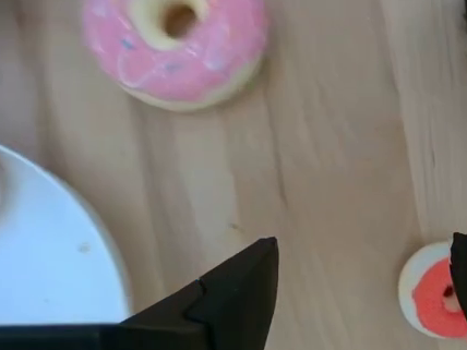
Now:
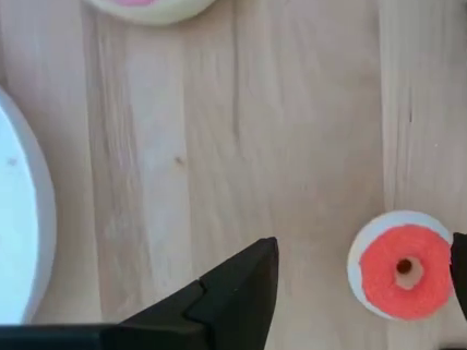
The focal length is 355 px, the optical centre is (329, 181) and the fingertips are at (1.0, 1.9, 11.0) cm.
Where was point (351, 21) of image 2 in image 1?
[371, 80]
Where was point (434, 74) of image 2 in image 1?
[449, 118]
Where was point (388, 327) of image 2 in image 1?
[439, 345]
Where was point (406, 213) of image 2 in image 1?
[442, 245]
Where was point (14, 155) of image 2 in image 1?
[85, 241]
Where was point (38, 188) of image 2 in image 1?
[118, 266]
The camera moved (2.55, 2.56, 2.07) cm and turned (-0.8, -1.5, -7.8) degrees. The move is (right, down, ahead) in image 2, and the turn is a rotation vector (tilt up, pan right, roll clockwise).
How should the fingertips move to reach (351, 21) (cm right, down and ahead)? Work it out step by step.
In image 1: (371, 80)
Lens distortion: small
Corrected for the turn = (371, 80) rotated by (0.8, 1.5, 7.8) degrees = (394, 82)
Disparity in y = 82 − 21 = 61 px
Pixels from centre = 82 − 181 = -99 px
Depth = (focal length × move down − pixels from centre × move ahead) ÷ disparity = (355 × 2.56 − (-99) × 2.07) ÷ 61 = (908.8 − (-204.93)) ÷ 61 = 1113.73 ÷ 61 = 18.3 cm
Right of the camera = (x − centre x) × depth ÷ focal length = (351 − 329) × 18.3 ÷ 355 = 1.1 cm
Down from the camera = (y − centre y) × depth ÷ focal length = (21 − 181) × 18.3 ÷ 355 = -8.2 cm
Offset = (right, down, depth) − fingertips = (1.1, -8.2, 18.3) − (1.0, 1.9, 11.0) = (0.1, -10.1, 7.3) cm
Between the fingers? no
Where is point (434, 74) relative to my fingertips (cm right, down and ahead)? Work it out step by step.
In image 1: (449, 118)
Lens distortion: small
Corrected for the turn = (449, 118) rotated by (0.8, 1.5, 7.8) degrees = (468, 130)
Disparity in y = 130 − 74 = 56 px
Pixels from centre = 130 − 181 = -51 px
Depth = (focal length × move down − pixels from centre × move ahead) ÷ disparity = (355 × 2.56 − (-51) × 2.07) ÷ 56 = (908.8 − (-105.57)) ÷ 56 = 1014.37 ÷ 56 = 18.1 cm
Right of the camera = (x − centre x) × depth ÷ focal length = (434 − 329) × 18.1 ÷ 355 = 5.4 cm
Down from the camera = (y − centre y) × depth ÷ focal length = (74 − 181) × 18.1 ÷ 355 = -5.5 cm
Offset = (right, down, depth) − fingertips = (5.4, -5.5, 18.1) − (1.0, 1.9, 11.0) = (4.4, -7.4, 7.1) cm
Between the fingers? no
